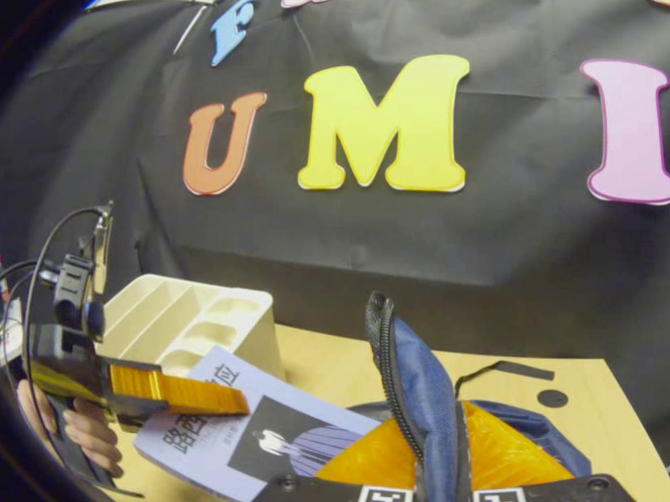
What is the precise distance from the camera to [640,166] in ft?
1.059

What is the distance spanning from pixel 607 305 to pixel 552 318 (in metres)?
0.108

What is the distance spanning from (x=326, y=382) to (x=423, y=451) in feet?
1.594

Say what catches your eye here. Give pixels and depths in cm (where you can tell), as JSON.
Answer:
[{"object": "bk", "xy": [254, 430]}, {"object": "loose strap", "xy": [507, 368], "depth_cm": 49.9}]

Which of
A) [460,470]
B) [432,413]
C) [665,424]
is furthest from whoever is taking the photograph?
[665,424]

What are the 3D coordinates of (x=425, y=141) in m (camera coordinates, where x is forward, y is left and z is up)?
(0.544, -0.149, 0.225)

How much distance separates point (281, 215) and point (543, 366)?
64.9cm

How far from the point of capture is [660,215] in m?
0.326

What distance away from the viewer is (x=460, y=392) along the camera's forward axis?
0.462 metres

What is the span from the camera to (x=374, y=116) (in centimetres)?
59.2

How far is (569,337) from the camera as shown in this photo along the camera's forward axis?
0.470 m

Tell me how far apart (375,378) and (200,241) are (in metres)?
0.645

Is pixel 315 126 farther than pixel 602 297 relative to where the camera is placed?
Yes

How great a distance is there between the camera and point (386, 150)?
587mm

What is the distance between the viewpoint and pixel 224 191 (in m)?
0.821

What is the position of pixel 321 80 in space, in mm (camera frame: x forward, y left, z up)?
(653, 62, 431)

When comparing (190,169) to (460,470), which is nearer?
(460,470)

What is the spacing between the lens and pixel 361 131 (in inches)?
24.04
